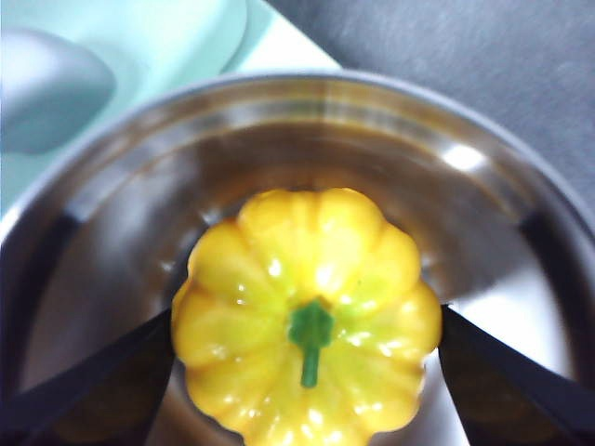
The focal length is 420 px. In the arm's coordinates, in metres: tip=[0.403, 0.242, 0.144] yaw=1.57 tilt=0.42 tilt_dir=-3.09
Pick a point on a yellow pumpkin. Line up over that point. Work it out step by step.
Yellow pumpkin: pixel (307, 308)
Going straight down, the gripper lands at: (308, 322)
Gap right in the picture ≈ 0.000 m
Gap up in the picture ≈ 0.009 m
Picture right, in the arm's axes = (cos(yaw), sin(yaw)) = (cos(1.57), sin(1.57)) = (0.001, 1.000)
Picture up, in the arm's axes = (-sin(yaw), cos(yaw)) = (-1.000, 0.001)
Move = gap right · picture right + gap up · picture up = 0.000 · (0.001, 1.000) + 0.009 · (-1.000, 0.001) = (-0.009, 0.000) m
Target = tip + move = (0.403, 0.242) + (-0.009, 0.000) = (0.394, 0.242) m
Length of the move = √((-0.009)² + 0.000²) = 0.009 m
Lined up before the move (within 0.02 m)? 0.009 < 0.02, so yes
